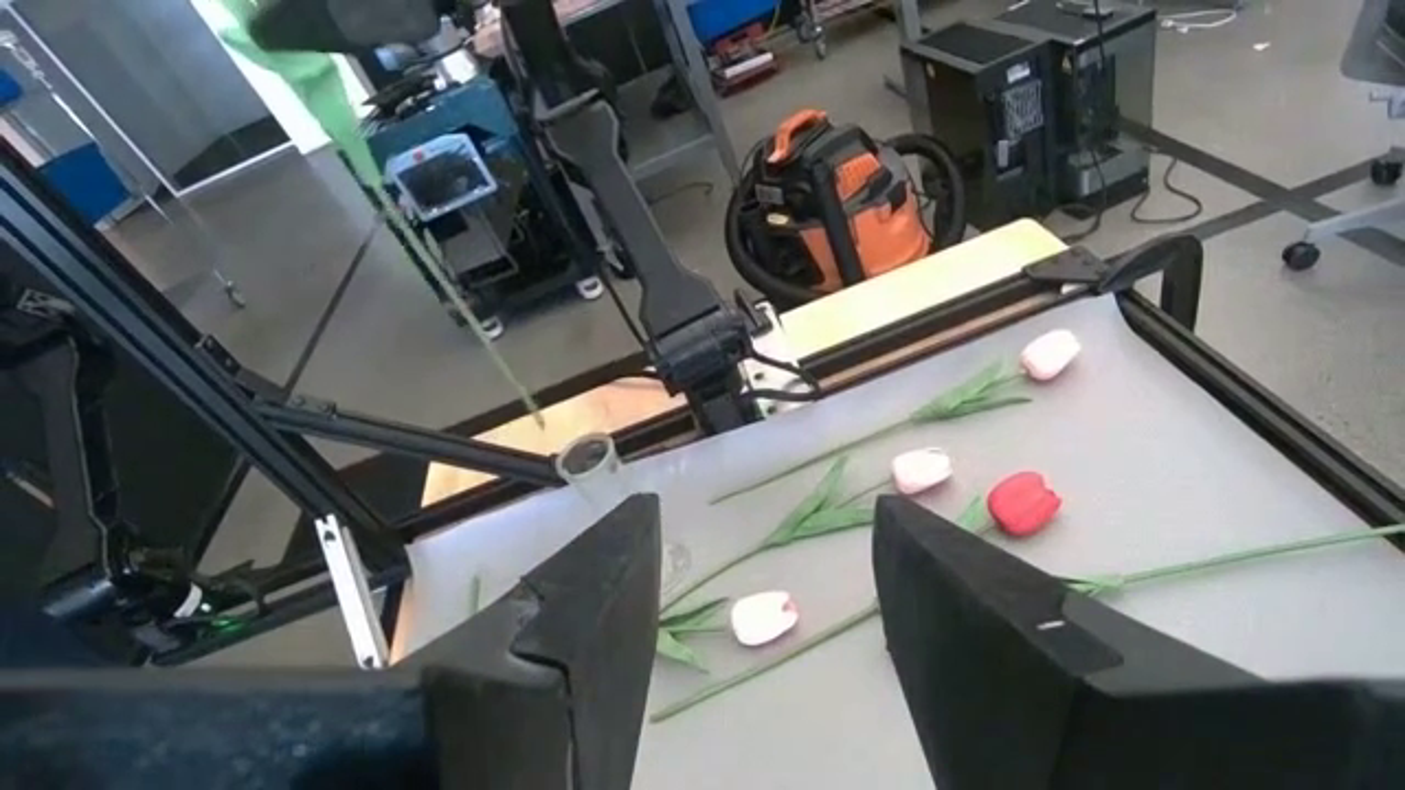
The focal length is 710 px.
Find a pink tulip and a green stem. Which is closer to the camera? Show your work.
Pink tulip: pixel (1050, 350), depth ≈ 59.0 cm
Green stem: pixel (661, 714), depth ≈ 49.8 cm
Compare the depths: 49.8 < 59.0
Closer: green stem
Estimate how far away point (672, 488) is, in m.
0.656
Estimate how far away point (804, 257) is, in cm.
185.0
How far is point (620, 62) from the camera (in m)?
3.021
